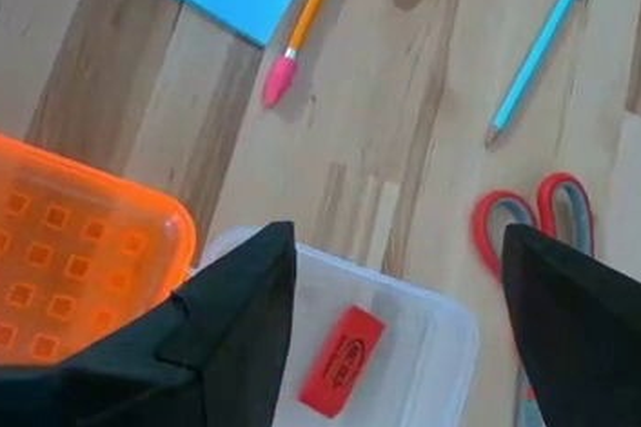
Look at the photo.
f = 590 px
[request] Given the wrist camera frame, should the end effector be moved up or down to point directly at the red eraser near (x=338, y=360)?
[reply] down
[request] Ignoring left-right and up-down, how far ahead of the fingers along the gripper's axis is the red eraser near (x=338, y=360)? No need to be exact. Don't use digits.
[reply] thirteen centimetres
[request] Whether the red eraser near (x=338, y=360) is to the gripper's right.
[reply] no
